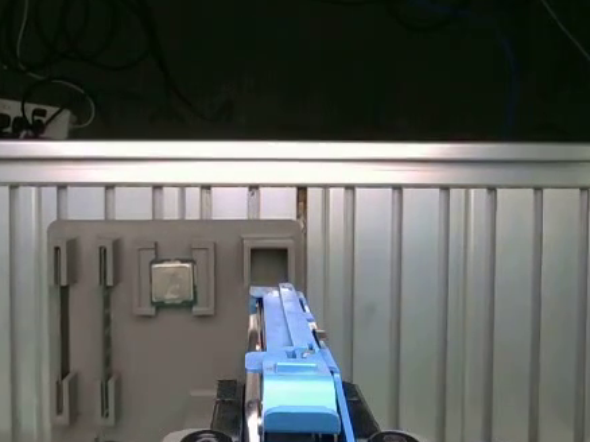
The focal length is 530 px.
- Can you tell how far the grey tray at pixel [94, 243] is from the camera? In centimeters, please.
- 42 cm.
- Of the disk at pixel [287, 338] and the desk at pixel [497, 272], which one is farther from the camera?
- The desk.
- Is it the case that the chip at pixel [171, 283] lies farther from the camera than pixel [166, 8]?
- No.
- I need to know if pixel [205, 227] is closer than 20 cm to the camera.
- No.
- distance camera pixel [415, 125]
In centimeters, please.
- 129 cm.
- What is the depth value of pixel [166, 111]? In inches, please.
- 48 in.
